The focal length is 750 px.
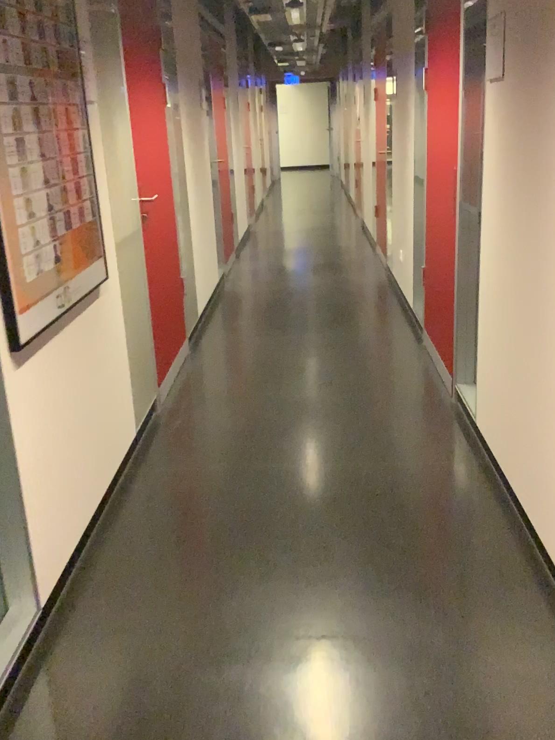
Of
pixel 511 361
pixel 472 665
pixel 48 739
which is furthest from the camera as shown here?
pixel 511 361

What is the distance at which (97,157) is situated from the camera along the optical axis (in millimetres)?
2929

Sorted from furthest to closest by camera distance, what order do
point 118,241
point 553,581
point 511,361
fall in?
point 118,241
point 511,361
point 553,581

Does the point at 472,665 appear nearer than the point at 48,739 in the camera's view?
No

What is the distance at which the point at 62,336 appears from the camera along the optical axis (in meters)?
2.34

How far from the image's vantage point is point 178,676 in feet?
6.58

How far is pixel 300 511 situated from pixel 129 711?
105 cm

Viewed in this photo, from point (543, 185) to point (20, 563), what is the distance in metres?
1.84

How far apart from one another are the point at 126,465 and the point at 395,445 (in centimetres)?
117

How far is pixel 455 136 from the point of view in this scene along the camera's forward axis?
350 cm

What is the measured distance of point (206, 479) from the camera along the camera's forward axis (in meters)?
3.05

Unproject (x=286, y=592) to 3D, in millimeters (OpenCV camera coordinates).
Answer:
(29, 680, 2327)

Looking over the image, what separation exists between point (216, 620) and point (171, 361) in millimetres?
2326

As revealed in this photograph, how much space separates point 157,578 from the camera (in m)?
2.42

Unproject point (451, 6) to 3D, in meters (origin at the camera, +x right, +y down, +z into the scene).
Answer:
(0.77, -1.61, 3.24)

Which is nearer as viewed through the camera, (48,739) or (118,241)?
(48,739)

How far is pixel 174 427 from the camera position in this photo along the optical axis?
11.7 feet

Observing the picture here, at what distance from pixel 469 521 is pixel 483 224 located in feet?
3.80

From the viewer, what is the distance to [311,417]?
142 inches

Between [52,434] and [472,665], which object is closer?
[472,665]

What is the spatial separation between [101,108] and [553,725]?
106 inches

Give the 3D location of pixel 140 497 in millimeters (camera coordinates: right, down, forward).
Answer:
(-534, 493, 2922)

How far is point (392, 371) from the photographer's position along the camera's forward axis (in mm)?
4196
